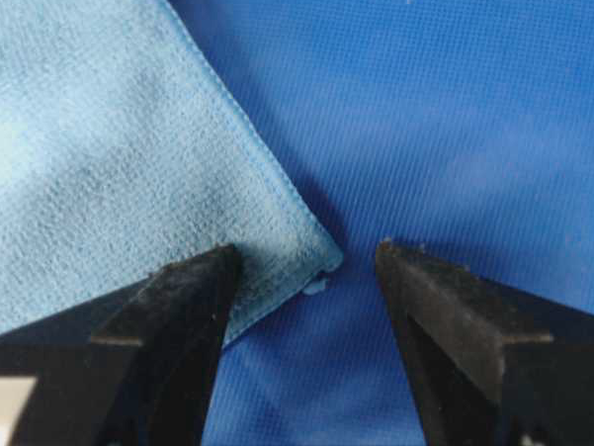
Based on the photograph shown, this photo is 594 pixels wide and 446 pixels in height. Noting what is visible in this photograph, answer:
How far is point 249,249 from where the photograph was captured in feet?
0.518

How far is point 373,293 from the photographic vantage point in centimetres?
15.4

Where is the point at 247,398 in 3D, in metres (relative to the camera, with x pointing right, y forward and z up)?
(-0.012, 0.152, -0.042)

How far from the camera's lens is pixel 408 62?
0.528ft

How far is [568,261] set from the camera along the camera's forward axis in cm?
15.4

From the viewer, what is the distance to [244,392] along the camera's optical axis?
0.152 m

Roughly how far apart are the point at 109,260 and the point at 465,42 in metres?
0.105

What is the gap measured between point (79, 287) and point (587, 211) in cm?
12.8

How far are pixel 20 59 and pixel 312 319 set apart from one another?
0.095 meters

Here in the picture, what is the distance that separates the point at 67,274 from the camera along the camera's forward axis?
162 millimetres

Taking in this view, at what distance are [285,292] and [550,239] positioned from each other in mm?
65

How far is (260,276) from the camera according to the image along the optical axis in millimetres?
160

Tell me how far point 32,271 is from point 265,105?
7.0cm

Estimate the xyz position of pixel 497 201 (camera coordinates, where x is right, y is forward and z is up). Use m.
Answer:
(0.049, 0.156, 0.005)

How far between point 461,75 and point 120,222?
0.297 feet

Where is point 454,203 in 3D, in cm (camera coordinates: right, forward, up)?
(3.8, 15.6, 0.5)

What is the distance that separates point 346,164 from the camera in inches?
6.21

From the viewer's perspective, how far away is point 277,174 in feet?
0.498
